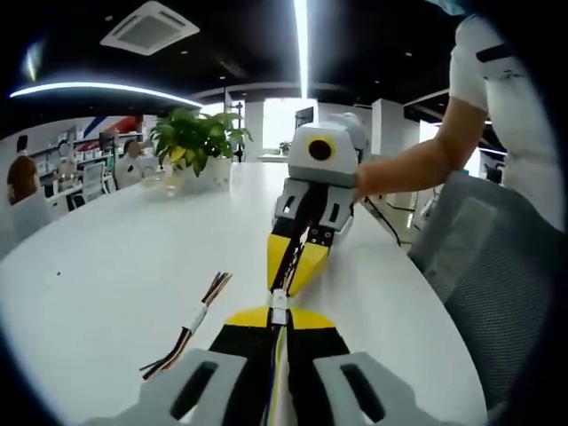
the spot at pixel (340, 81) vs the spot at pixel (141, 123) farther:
The spot at pixel (141, 123).
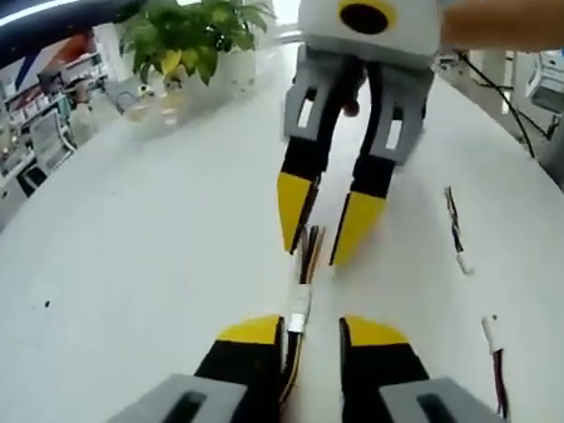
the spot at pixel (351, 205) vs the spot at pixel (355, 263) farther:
The spot at pixel (355, 263).
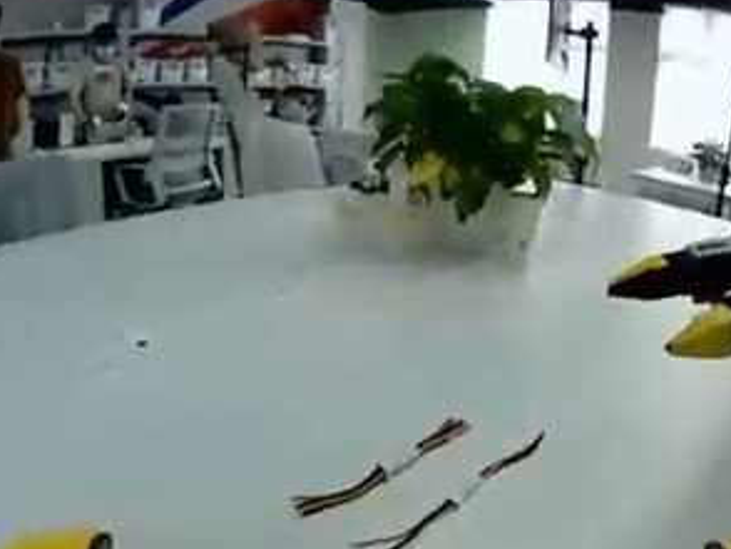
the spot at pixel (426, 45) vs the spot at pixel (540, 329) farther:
The spot at pixel (426, 45).
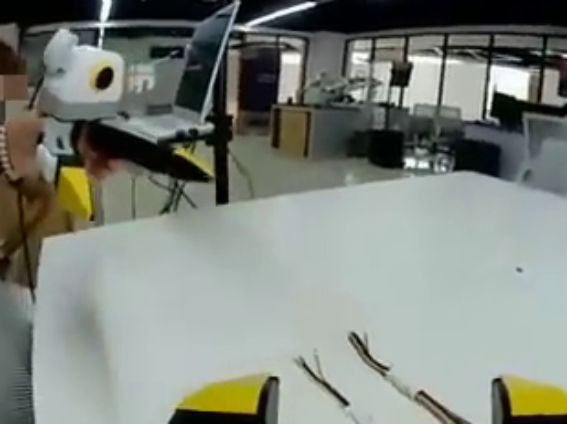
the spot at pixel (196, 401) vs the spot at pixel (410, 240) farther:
The spot at pixel (410, 240).
